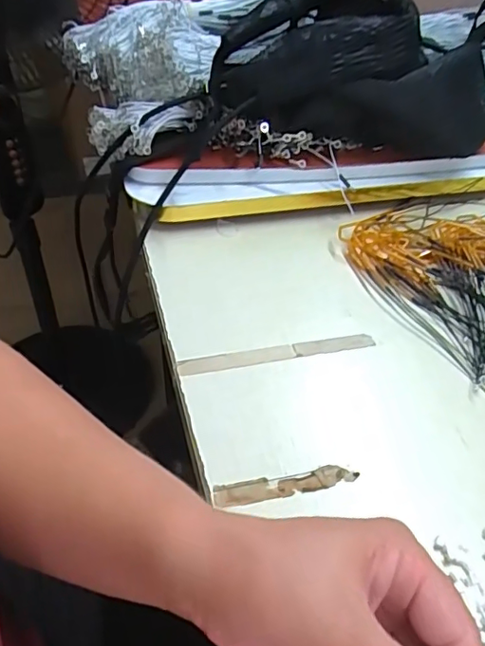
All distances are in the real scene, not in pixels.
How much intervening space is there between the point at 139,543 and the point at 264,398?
0.16 meters

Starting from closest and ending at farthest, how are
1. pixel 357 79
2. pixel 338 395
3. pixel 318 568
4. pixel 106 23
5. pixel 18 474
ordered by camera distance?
1. pixel 318 568
2. pixel 18 474
3. pixel 338 395
4. pixel 357 79
5. pixel 106 23

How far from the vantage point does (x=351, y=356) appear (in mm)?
409

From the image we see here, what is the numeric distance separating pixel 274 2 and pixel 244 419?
0.40 meters

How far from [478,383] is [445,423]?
1.91 inches

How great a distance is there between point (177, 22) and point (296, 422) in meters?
0.47

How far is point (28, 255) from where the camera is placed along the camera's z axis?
1.35 metres

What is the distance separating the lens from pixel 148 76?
546 millimetres

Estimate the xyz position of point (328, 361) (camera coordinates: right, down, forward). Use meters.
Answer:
(0.064, 0.029, 0.404)

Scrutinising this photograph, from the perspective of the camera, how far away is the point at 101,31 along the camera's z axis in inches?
24.47

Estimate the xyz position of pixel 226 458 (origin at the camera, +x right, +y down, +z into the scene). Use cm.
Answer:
(-1.0, 8.3, 33.4)

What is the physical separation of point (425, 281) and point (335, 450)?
19.5 centimetres

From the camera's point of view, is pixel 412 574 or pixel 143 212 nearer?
pixel 412 574

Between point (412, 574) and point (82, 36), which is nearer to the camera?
point (412, 574)

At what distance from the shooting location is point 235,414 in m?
0.36

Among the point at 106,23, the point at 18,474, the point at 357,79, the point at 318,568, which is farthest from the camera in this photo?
the point at 106,23

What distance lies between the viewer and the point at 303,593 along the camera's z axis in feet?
0.65

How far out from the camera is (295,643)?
0.20 metres

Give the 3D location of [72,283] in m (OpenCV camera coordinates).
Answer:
(-0.430, -0.100, 1.417)

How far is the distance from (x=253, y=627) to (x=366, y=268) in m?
0.34

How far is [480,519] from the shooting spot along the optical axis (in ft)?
1.02

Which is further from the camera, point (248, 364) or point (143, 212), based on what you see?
point (143, 212)

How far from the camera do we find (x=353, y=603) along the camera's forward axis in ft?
0.66
